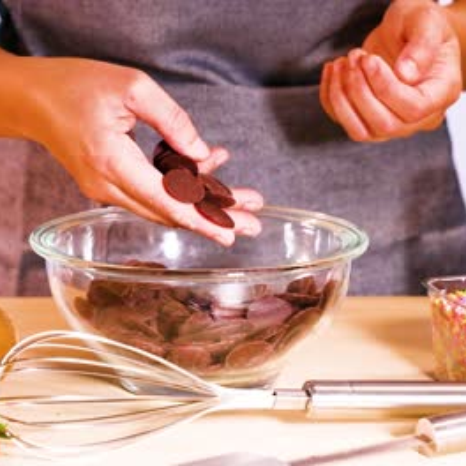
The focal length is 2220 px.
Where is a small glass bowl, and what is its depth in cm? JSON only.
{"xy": [200, 285], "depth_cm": 114.1}
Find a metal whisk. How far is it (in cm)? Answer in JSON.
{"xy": [170, 394], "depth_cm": 116.8}
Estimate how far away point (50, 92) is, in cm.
124.1
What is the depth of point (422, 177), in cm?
149.8
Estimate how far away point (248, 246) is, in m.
1.28
